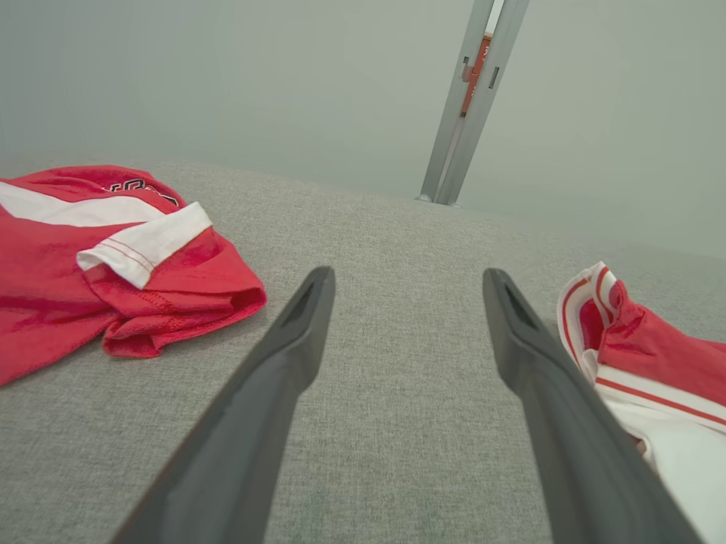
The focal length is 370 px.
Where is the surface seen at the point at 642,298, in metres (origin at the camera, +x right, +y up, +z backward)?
(0.266, -0.025, -0.327)

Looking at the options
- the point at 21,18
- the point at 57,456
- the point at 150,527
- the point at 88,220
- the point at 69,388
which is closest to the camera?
the point at 150,527

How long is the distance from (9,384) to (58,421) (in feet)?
0.113

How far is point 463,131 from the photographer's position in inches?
26.38

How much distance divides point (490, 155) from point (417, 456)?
0.641 metres

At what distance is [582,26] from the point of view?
0.558 m

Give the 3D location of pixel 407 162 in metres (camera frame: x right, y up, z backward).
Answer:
(0.089, 0.216, -0.715)

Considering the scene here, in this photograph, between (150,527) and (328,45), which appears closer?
(150,527)

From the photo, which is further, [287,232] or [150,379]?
[287,232]

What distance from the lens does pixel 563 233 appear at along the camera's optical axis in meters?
0.433

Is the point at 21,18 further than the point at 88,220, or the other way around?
the point at 21,18

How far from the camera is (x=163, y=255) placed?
221 millimetres

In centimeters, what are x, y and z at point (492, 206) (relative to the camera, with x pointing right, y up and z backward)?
(27.5, 14.0, -75.9)

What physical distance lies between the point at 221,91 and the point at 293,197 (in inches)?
15.43

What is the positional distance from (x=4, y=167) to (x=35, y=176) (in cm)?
11.6

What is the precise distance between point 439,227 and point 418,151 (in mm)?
379

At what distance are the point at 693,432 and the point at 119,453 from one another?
0.989 ft

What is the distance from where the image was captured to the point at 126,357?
0.196 m

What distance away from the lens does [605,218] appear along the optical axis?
2.558 feet

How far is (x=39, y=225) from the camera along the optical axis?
21.3 cm

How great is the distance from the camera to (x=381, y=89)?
63.4 cm

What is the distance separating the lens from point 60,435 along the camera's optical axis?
167mm

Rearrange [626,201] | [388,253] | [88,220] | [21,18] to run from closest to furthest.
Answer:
[88,220] < [388,253] < [21,18] < [626,201]
